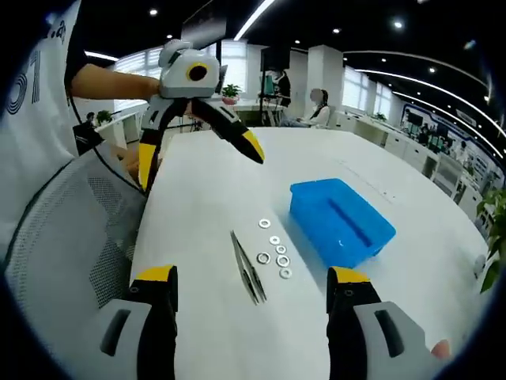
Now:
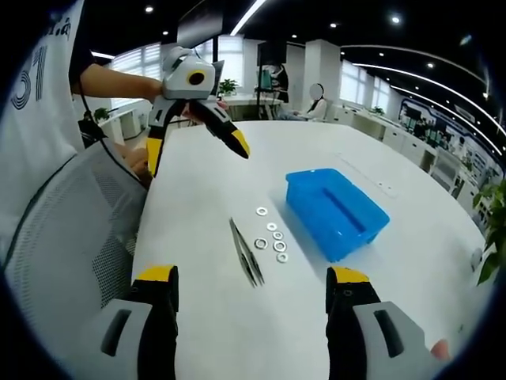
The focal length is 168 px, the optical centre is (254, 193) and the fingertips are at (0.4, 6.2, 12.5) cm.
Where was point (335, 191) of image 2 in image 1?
[340, 202]
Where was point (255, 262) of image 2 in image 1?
[257, 278]
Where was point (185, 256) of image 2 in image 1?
[185, 268]
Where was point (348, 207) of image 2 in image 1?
[353, 219]
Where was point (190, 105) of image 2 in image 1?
[193, 105]
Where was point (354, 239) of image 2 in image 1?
[359, 252]
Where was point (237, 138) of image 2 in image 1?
[249, 141]
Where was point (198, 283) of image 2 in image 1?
[198, 297]
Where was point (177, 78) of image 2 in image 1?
[175, 74]
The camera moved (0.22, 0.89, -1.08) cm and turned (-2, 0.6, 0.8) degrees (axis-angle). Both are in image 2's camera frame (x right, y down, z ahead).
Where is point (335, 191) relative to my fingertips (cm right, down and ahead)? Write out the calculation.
Match in image 1: (340, 202)
Lens distortion: small
Corrected for the turn = (340, 202) rotated by (2, -0.6, -0.8) degrees = (338, 195)
Parallax in y = 195 − 191 = 4 px, too small to triangulate
Depth ≈ 31.9 cm
Right of the camera ≈ 16.8 cm
Down from the camera ≈ -0.5 cm
Offset = (right, down, depth) − fingertips = (16.8, -0.5, 31.9) − (0.4, 6.2, 12.5) = (16.4, -6.7, 19.4) cm
Would the fingertips close on that exact spot? no
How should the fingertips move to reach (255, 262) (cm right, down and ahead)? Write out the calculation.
Match in image 1: (257, 278)
Lens distortion: small
Corrected for the turn = (257, 278) rotated by (2, -0.6, -0.8) degrees = (256, 271)
Parallax in y = 271 − 262 = 9 px, too small to triangulate
Depth ≈ 20.7 cm
Right of the camera ≈ 0.1 cm
Down from the camera ≈ 9.0 cm
Offset = (right, down, depth) − fingertips = (0.1, 9.0, 20.7) − (0.4, 6.2, 12.5) = (-0.3, 2.8, 8.2) cm
Would the fingertips close on that exact spot? no
